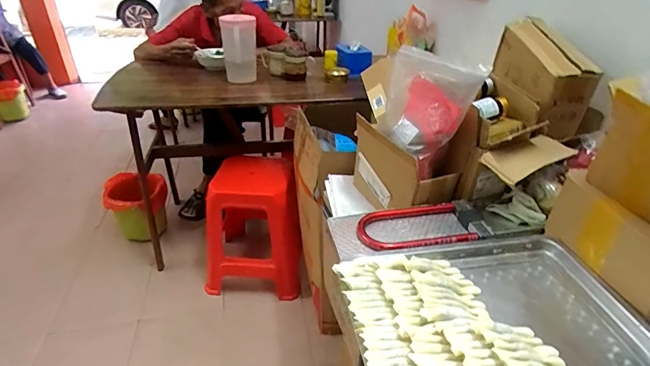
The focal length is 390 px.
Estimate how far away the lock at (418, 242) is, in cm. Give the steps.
Edge pixels: (362, 244), (475, 232)
Actual size ≈ 21.0 cm
Apparent size = √((475 - 362)² + (244 - 232)²) = 114 px
Distance = focal length · actual size / apparent size = 390 · 21.0 / 114 = 71.8 cm
